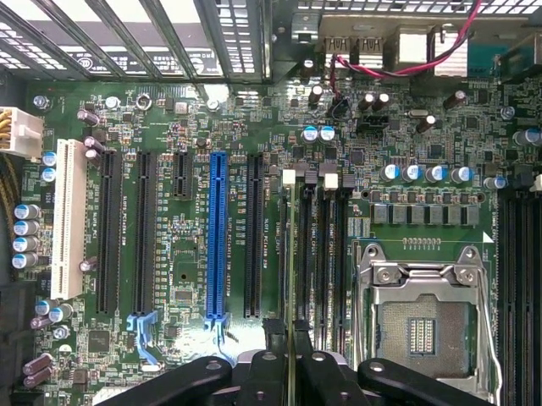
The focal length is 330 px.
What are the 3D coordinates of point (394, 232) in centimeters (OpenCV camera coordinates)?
(7.0, 1.4, 18.9)

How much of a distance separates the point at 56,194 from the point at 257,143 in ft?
0.368

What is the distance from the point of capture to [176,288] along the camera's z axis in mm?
188

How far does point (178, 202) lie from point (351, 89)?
0.391ft

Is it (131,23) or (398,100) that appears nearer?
(131,23)

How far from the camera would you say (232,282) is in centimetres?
18.8

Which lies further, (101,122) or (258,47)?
(101,122)

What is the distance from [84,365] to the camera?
0.612ft

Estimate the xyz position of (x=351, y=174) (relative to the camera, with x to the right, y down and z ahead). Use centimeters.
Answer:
(4.2, -1.7, 17.3)

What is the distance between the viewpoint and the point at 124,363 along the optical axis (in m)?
0.187

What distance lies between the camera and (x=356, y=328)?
18.5cm

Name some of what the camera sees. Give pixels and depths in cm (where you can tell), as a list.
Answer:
- CPU socket (419, 325): 18.5 cm
- ram (292, 255)
- white latch (290, 177): 17.2 cm

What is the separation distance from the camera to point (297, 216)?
18.8 centimetres

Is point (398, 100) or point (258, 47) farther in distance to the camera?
point (398, 100)

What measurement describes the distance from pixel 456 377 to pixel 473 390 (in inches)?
0.44

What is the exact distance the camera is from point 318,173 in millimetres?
185

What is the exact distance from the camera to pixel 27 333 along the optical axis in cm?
17.7

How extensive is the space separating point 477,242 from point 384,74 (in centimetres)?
10.8
